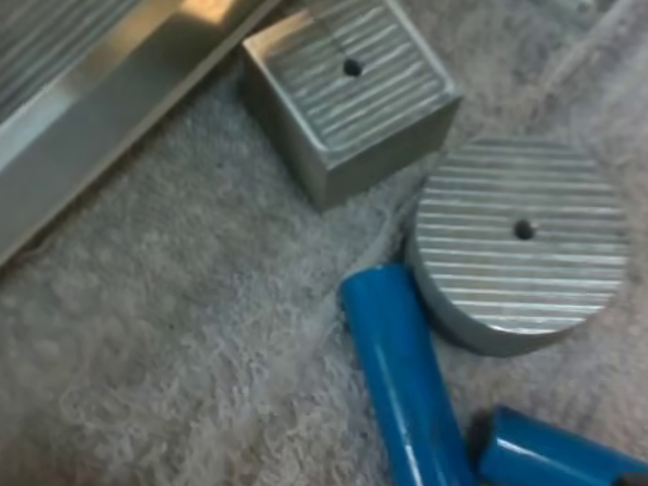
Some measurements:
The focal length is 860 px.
<question>Work out how far the surface at [402, 65] is from the camera's viewpoint. Reply in plain English.</question>
<answer>That's 21.0 cm.</answer>
<question>is the camera less than 53 cm away from the surface at [203, 131]
(yes/no)</question>
<answer>yes</answer>
<question>Seen from the camera, which is farther off, the surface at [561, 57] or the surface at [365, 352]? Reply in plain English.</question>
<answer>Looks like the surface at [561, 57].</answer>
<question>From the camera, how far is the surface at [320, 19]? Reply in plain English.</question>
<answer>Roughly 21.4 cm.</answer>
<question>What is the Euclidean distance between the surface at [478, 303] and the surface at [262, 403]? Reply in plain English.</question>
<answer>About 5.8 cm apart.</answer>
<question>What's the distance to the surface at [478, 303] from the camera position? Reply in plain English.</question>
<answer>I'd estimate 19.1 cm.</answer>
